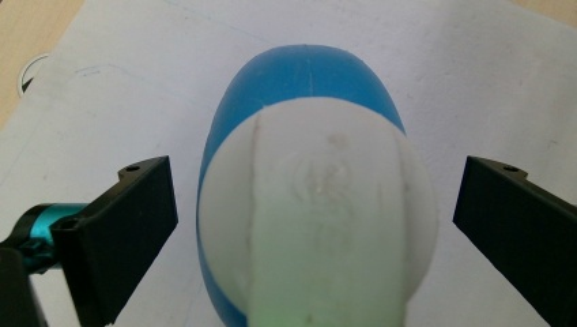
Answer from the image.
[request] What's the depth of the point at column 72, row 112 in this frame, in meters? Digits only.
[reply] 0.241
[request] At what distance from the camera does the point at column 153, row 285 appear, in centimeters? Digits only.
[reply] 21.9
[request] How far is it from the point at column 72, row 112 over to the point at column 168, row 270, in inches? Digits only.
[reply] 6.0
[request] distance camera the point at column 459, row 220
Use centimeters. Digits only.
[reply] 10.3
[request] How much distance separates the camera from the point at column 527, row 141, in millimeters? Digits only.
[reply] 234
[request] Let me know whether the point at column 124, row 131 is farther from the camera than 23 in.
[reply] no
